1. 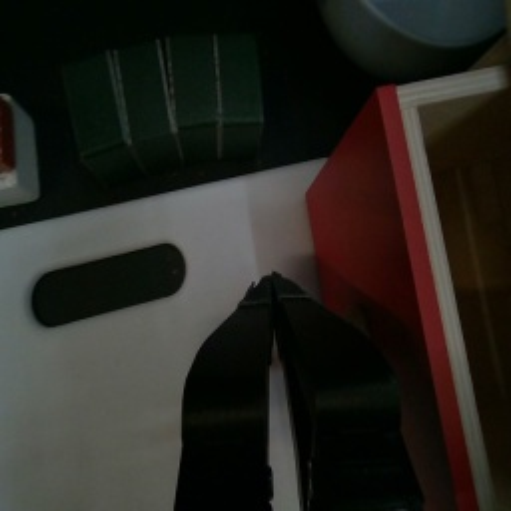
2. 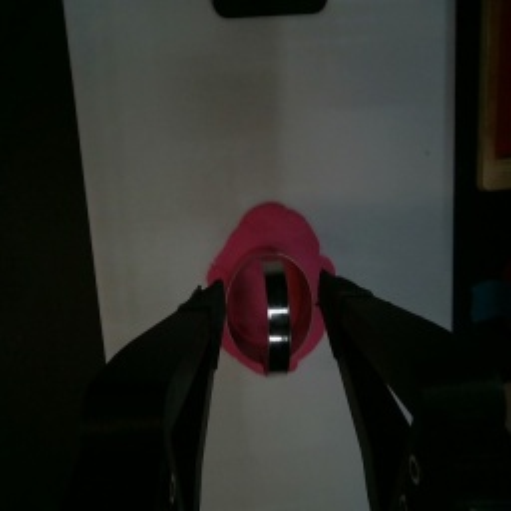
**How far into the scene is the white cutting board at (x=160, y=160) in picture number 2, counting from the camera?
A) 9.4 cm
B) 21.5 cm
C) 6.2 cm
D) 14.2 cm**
B

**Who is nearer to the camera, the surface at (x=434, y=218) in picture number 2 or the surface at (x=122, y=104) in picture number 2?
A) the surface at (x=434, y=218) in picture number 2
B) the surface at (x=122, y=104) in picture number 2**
B

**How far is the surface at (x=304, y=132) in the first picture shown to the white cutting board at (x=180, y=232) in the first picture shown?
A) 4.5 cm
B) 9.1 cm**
B

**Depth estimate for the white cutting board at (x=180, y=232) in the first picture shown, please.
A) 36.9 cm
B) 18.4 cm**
B

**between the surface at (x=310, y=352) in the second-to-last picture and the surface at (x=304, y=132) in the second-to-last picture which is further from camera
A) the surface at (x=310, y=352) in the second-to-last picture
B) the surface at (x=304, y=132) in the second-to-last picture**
B

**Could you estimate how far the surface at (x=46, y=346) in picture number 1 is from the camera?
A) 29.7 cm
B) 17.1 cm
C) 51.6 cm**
B

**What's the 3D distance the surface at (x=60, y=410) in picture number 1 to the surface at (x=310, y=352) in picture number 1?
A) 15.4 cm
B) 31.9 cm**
A

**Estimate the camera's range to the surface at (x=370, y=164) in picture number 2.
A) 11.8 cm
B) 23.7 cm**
B

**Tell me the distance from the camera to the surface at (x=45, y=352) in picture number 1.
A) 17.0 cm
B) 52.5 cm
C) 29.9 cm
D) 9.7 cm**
A

